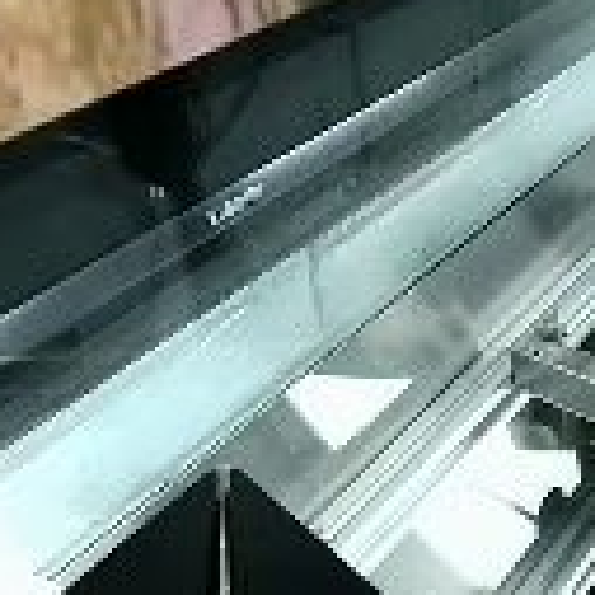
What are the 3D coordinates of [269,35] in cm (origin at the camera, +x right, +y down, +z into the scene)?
(-0.9, -8.6, 37.4)

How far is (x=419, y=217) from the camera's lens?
43.0 centimetres

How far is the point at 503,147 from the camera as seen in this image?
47.8cm

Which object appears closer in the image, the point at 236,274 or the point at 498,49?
the point at 236,274

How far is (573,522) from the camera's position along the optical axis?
574mm

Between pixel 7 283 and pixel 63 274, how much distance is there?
2.0cm

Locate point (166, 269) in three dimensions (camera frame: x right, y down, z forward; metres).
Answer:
(-0.039, -0.008, 0.337)

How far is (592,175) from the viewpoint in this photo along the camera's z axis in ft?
1.840

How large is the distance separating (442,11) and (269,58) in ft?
0.368

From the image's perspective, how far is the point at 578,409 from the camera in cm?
44.4

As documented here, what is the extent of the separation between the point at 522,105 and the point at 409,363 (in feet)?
0.421

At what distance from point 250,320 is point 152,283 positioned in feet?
0.123

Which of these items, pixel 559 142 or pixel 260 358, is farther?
pixel 559 142

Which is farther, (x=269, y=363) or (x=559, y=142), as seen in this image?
(x=559, y=142)

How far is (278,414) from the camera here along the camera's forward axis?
0.371 meters

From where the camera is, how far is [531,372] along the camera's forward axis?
1.509 feet

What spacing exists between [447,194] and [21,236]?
7.78 inches

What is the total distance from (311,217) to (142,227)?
0.239 ft

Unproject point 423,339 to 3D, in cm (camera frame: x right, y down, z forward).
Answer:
(4.9, 1.7, 44.4)

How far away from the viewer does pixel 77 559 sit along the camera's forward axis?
304mm

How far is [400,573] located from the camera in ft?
1.439
